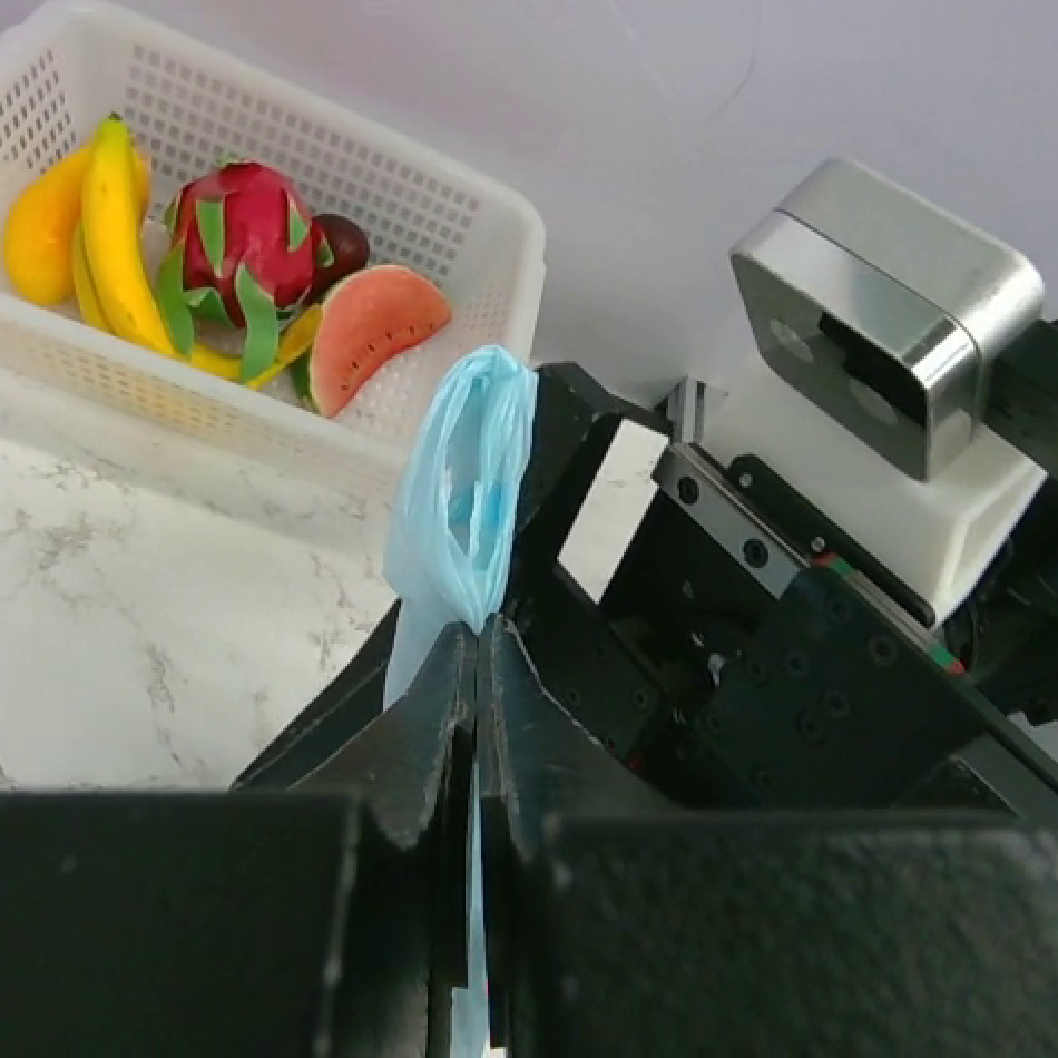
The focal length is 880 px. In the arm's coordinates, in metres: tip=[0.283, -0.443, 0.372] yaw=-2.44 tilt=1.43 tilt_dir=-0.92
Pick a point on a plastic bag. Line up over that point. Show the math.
Plastic bag: pixel (455, 511)
Going straight down, the gripper lands at: (475, 635)
Offset right in the image ~ -0.009 m
Offset up in the image ~ 0.014 m
Image right, in the arm's axes = (cos(yaw), sin(yaw)) = (cos(-2.44), sin(-2.44)) = (-0.764, -0.645)
Image up, in the arm's axes = (-sin(yaw), cos(yaw)) = (0.645, -0.764)
Move = offset right * image right + offset up * image up = -0.009 * (-0.764, -0.645) + 0.014 * (0.645, -0.764) = (0.016, -0.005) m
Target = tip + move = (0.283, -0.443) + (0.016, -0.005) = (0.299, -0.448) m
Distance to move = sqrt(0.016**2 + (-0.005)**2) = 0.017 m
Lined up to begin with (within 0.02 m)? 0.017 < 0.02, so yes
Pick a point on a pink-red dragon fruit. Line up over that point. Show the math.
Pink-red dragon fruit: pixel (246, 239)
Going straight down, the gripper lands at: (475, 635)
Offset right in the image ~ -0.061 m
Offset up in the image ~ 0.354 m
Image right, in the arm's axes = (cos(yaw), sin(yaw)) = (cos(-2.44), sin(-2.44)) = (-0.764, -0.645)
Image up, in the arm's axes = (-sin(yaw), cos(yaw)) = (0.645, -0.764)
Move = offset right * image right + offset up * image up = -0.061 * (-0.764, -0.645) + 0.354 * (0.645, -0.764) = (0.275, -0.231) m
Target = tip + move = (0.283, -0.443) + (0.275, -0.231) = (0.558, -0.674) m
Distance to move = sqrt(0.275**2 + (-0.231)**2) = 0.359 m
Lined up to begin with (within 0.02 m)? 0.359 >= 0.02, so no
